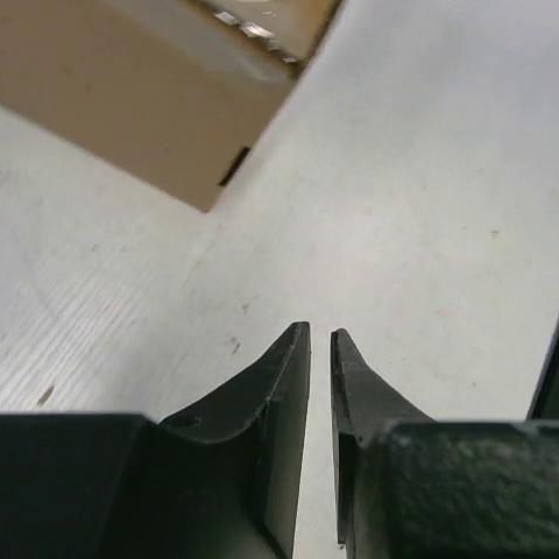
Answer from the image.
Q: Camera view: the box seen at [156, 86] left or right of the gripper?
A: left
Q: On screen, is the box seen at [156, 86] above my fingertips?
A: yes
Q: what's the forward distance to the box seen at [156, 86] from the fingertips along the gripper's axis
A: about 12.4 centimeters
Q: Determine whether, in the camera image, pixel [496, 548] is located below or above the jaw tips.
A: below
